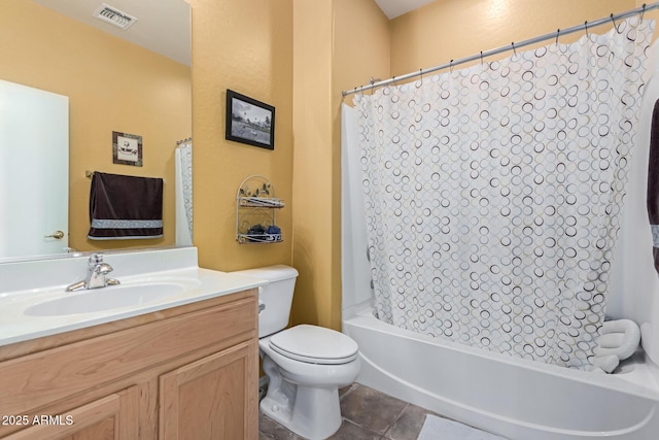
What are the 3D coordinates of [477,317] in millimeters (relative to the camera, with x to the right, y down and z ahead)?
(790, 523, 1646)

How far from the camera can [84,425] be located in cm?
78

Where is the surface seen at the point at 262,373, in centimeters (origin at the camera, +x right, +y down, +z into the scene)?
(-41, 94, 189)

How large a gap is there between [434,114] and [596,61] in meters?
0.70

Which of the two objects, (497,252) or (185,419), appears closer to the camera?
(185,419)

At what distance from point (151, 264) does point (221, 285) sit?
45 centimetres

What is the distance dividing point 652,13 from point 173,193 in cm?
256

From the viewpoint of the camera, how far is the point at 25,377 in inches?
27.1

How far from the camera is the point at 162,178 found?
1.47 m

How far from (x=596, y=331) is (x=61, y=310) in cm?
211

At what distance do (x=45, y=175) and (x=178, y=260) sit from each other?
59cm

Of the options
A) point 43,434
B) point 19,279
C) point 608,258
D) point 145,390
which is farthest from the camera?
point 608,258

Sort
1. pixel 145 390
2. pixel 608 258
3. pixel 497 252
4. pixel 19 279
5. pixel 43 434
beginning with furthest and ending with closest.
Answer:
1. pixel 497 252
2. pixel 608 258
3. pixel 19 279
4. pixel 145 390
5. pixel 43 434

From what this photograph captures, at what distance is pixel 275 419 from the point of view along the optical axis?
5.38ft

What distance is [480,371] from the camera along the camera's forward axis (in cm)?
155

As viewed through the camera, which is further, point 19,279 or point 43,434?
point 19,279

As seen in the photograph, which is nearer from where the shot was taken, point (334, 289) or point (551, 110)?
point (551, 110)

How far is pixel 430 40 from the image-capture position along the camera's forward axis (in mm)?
2469

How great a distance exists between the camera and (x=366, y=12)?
229cm

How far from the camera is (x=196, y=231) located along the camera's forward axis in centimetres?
158

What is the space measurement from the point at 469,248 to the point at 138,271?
63.2 inches

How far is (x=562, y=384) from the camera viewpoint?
4.43ft

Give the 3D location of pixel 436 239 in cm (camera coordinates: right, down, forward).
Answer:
(60, 11, 174)
